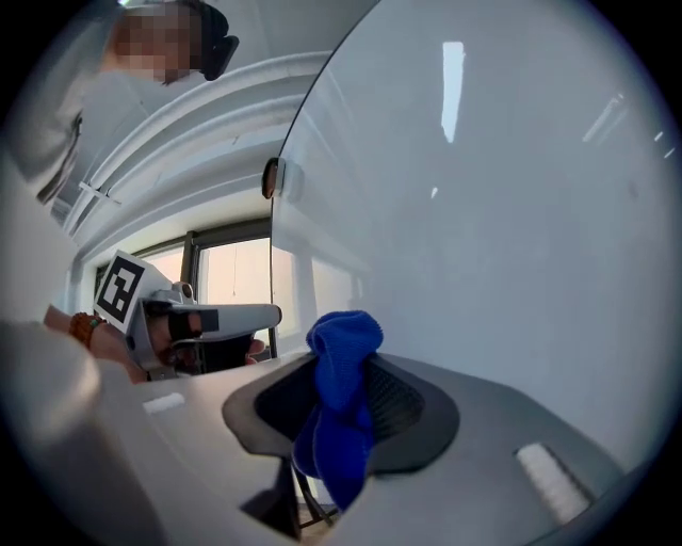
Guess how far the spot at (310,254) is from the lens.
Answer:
The image puts the spot at (310,254) at a depth of 224 mm.
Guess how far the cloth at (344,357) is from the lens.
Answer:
The image puts the cloth at (344,357) at a depth of 90 mm.
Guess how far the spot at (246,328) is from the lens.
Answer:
The image puts the spot at (246,328) at a depth of 131 mm.
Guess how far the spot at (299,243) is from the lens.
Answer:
The image puts the spot at (299,243) at a depth of 261 mm.
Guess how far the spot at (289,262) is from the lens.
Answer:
The image puts the spot at (289,262) at a depth of 316 mm.
